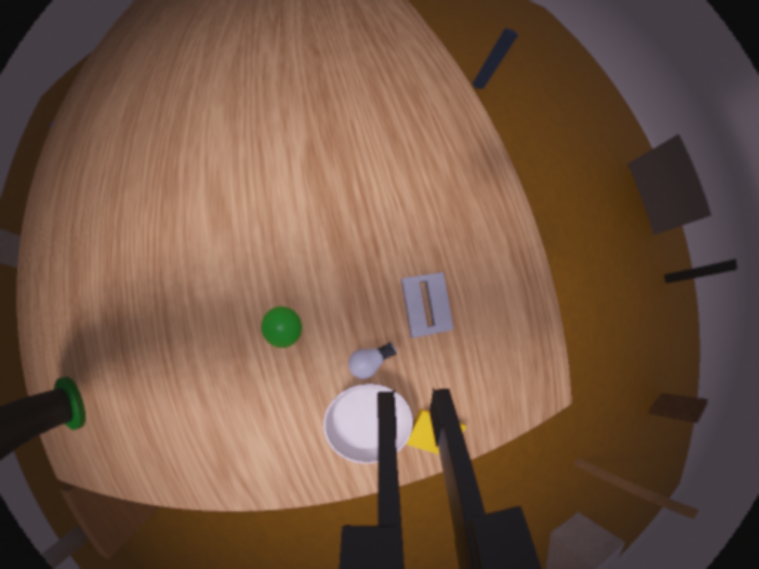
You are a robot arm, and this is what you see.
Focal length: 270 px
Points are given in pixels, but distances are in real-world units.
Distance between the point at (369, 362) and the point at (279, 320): 0.10 meters
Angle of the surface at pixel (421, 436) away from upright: 89 deg
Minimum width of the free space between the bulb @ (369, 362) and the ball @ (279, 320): 0.05 meters
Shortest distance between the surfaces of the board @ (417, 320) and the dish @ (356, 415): 0.06 meters
